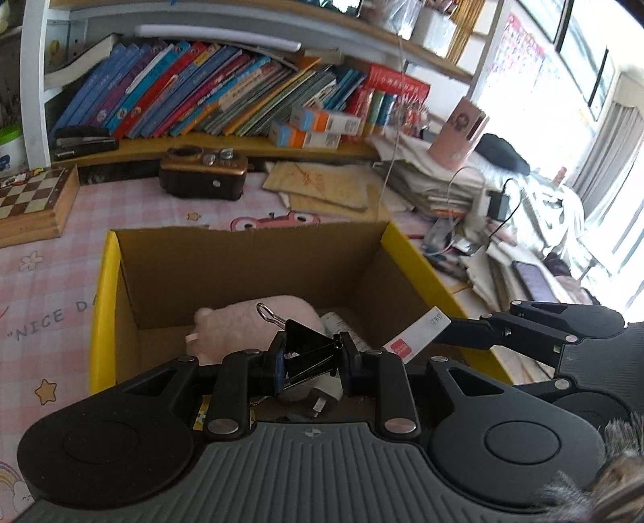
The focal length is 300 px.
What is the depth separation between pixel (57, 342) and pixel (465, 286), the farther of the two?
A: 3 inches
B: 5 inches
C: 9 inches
C
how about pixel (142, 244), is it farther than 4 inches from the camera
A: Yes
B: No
A
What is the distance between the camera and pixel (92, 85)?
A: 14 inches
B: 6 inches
A
